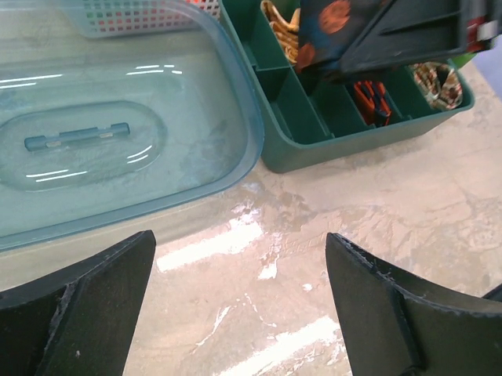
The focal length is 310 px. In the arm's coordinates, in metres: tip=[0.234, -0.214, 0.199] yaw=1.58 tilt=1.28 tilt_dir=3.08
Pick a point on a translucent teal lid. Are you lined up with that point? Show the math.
Translucent teal lid: at (136, 123)
Where the gripper would land if lowered straight down: (206, 288)
Offset right in the picture: about -0.094 m
Offset up in the picture: about 0.187 m
Picture right, in the arm's axes = (cos(yaw), sin(yaw)) = (cos(1.58), sin(1.58)) = (-0.009, 1.000)
Picture up, in the arm's axes = (-sin(yaw), cos(yaw)) = (-1.000, -0.009)
Move = offset right * picture right + offset up * picture up = -0.094 * (-0.009, 1.000) + 0.187 * (-1.000, -0.009) = (-0.186, -0.096) m
New position = tip + move = (0.234, -0.214) + (-0.186, -0.096) = (0.048, -0.310) m
Distance to move = sqrt((-0.186)^2 + (-0.096)^2) = 0.209 m
Lined up (within 0.02 m)? 0.209 >= 0.02, so no
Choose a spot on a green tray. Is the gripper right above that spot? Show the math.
Green tray: at (312, 119)
Where the gripper would land if lowered straight down: (206, 288)
Offset right in the picture: about 0.108 m
Offset up in the picture: about 0.185 m
Picture right, in the arm's axes = (cos(yaw), sin(yaw)) = (cos(1.58), sin(1.58)) = (-0.009, 1.000)
Picture up, in the arm's axes = (-sin(yaw), cos(yaw)) = (-1.000, -0.009)
Move = offset right * picture right + offset up * picture up = 0.108 * (-0.009, 1.000) + 0.185 * (-1.000, -0.009) = (-0.186, 0.106) m
New position = tip + move = (0.234, -0.214) + (-0.186, 0.106) = (0.048, -0.108) m
Distance to move = sqrt((-0.186)^2 + 0.106^2) = 0.214 m
Lined up (within 0.02 m)? 0.214 >= 0.02, so no
